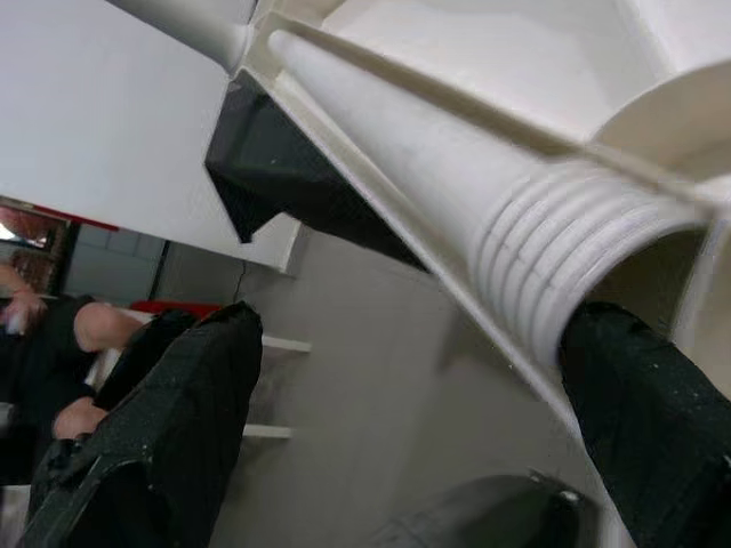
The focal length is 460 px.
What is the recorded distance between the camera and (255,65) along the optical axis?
420 mm

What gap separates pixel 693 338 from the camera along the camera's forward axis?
86mm

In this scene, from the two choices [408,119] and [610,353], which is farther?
[408,119]

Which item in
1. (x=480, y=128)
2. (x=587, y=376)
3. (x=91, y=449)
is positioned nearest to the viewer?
(x=91, y=449)

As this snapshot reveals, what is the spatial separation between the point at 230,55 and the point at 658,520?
1.620 feet

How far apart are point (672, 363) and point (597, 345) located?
0.012 meters

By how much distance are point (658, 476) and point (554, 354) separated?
2.8cm

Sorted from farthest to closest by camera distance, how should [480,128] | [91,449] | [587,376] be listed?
[480,128] → [587,376] → [91,449]

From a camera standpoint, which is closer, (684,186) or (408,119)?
(684,186)

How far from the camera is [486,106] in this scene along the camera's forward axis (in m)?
0.133

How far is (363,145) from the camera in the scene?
192 mm

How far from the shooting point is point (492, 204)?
0.351ft

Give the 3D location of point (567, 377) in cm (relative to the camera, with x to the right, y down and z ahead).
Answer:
(3.9, 2.1, 9.0)

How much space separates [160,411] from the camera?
0.216 ft

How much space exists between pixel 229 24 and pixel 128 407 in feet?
1.484

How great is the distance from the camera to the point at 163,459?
0.201 feet

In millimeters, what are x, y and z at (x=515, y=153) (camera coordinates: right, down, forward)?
(36, -28, 113)

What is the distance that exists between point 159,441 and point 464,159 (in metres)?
0.104

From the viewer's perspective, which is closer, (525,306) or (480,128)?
(525,306)

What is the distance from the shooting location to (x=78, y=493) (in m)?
0.057

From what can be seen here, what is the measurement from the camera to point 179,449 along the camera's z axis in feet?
0.213

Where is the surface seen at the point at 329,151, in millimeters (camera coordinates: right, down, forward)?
(-18, -57, 223)

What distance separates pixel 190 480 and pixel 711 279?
9.4cm
